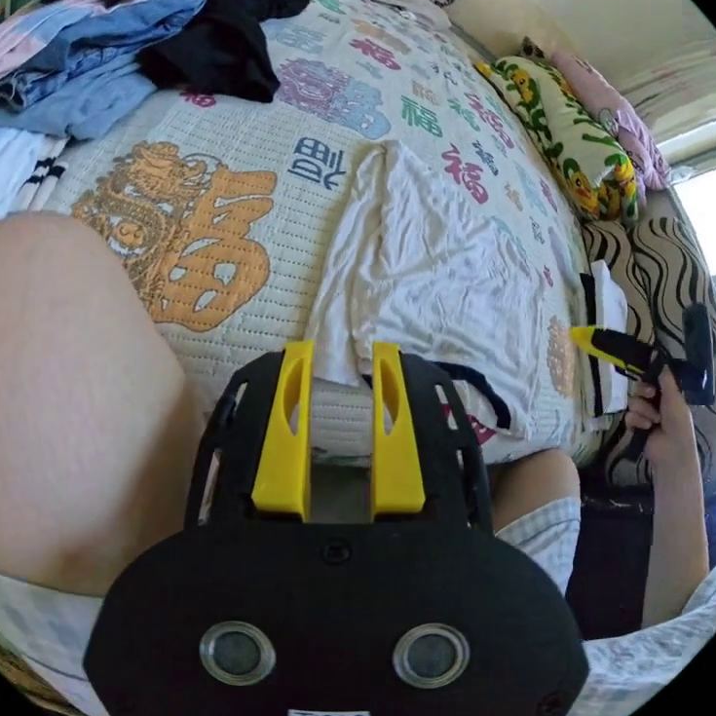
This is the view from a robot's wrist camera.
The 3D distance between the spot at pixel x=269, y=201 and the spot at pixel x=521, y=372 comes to 44.7 centimeters.
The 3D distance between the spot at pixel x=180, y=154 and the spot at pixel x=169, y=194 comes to 5.5 centimeters.
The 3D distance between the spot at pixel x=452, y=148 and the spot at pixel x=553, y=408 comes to 56.0 centimeters.
